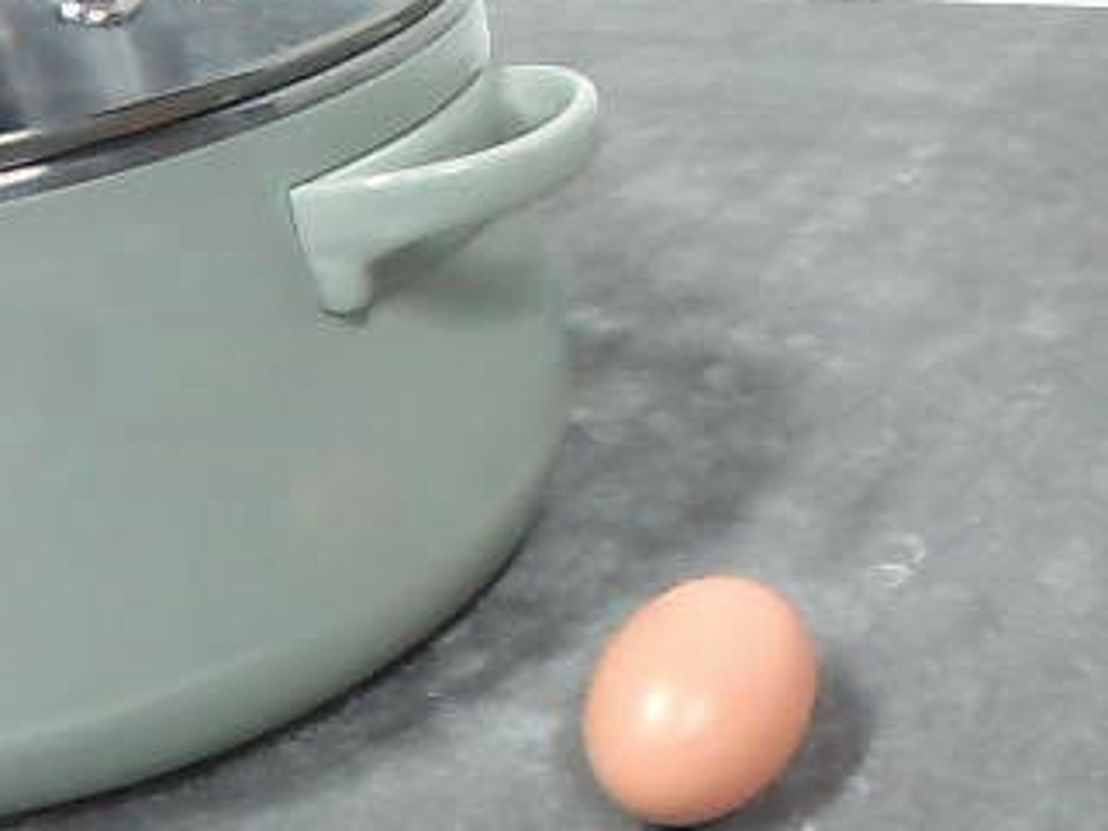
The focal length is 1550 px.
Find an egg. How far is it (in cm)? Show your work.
Location: (698, 698)
Opposite edges: (608, 793), (793, 608)
Apparent size = √((793 − 608)² + (793 − 608)²) = 262 px
Real size ≈ 5.3 cm
Distance from the camera = focal length × real size ÷ apparent size = 1550 × 5.3 ÷ 262 = 31.4 cm
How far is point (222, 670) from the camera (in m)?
0.301
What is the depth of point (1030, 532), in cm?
38.7
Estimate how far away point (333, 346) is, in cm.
29.3
